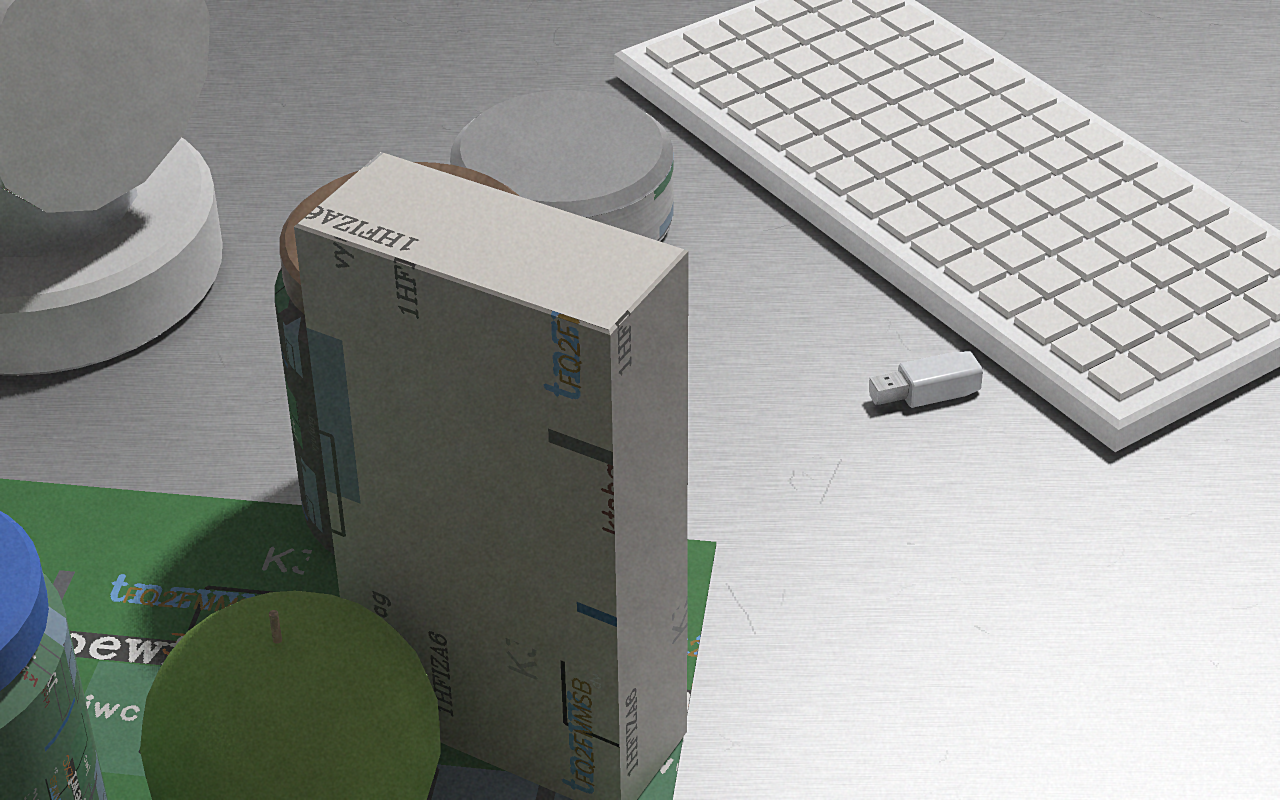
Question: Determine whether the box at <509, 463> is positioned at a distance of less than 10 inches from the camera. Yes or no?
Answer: No

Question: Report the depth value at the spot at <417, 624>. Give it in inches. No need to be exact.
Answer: 27 inches

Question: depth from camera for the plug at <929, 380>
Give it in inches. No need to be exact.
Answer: 33 inches

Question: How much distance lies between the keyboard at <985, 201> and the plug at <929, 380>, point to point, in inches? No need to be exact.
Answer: 4 inches

